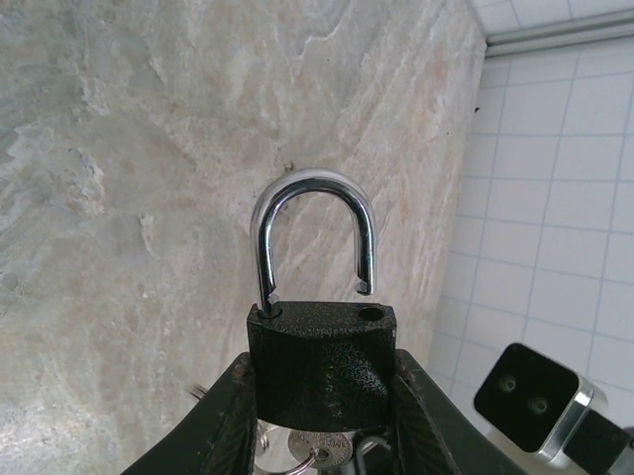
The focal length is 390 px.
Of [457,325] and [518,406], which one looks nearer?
[518,406]

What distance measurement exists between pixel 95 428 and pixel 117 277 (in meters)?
0.09

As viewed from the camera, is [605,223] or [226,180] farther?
[605,223]

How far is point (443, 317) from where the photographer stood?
0.68m

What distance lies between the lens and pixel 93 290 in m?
0.21

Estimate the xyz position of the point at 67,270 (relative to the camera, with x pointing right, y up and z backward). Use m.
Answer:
(-0.126, -0.016, -0.196)

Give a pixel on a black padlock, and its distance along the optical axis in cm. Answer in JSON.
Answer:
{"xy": [322, 361], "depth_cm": 8.4}

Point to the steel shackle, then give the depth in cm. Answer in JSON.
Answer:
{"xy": [315, 233], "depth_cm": 34.6}

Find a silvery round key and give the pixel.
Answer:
[322,452]

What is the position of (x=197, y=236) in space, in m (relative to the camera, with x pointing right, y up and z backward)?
(-0.077, 0.002, -0.252)

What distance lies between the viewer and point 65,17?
18.0 centimetres

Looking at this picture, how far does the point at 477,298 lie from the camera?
0.65 meters

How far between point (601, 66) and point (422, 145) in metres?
0.35

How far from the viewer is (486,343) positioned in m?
0.63

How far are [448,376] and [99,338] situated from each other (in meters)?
0.59

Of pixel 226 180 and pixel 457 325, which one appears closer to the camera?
pixel 226 180

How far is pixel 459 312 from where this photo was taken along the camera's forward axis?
66.5 centimetres

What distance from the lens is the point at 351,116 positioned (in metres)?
0.36

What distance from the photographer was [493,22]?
24.64 inches

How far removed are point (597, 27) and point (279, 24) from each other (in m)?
0.55
